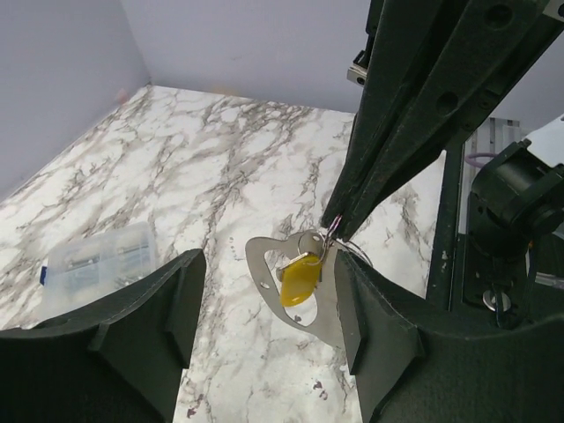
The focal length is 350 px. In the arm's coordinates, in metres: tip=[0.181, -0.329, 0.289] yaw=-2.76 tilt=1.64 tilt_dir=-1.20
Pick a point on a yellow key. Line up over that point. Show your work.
Yellow key: pixel (300, 280)
Going straight down, the gripper lands at: (299, 421)
Error right in the picture ≈ 0.012 m
Error up in the picture ≈ 0.014 m
Picture right, in the arm's axes = (cos(yaw), sin(yaw)) = (cos(-2.76), sin(-2.76)) = (-0.928, -0.372)
Picture up, in the arm's axes = (-sin(yaw), cos(yaw)) = (0.372, -0.928)
Move = error right · picture right + error up · picture up = 0.012 · (-0.928, -0.372) + 0.014 · (0.372, -0.928) = (-0.006, -0.017) m
Goal = tip + move = (0.181, -0.329) + (-0.006, -0.017) = (0.175, -0.346) m
Length of the move = √((-0.006)² + (-0.017)²) = 0.018 m
Already lined up (within 0.02 m)? 0.018 < 0.02, so yes
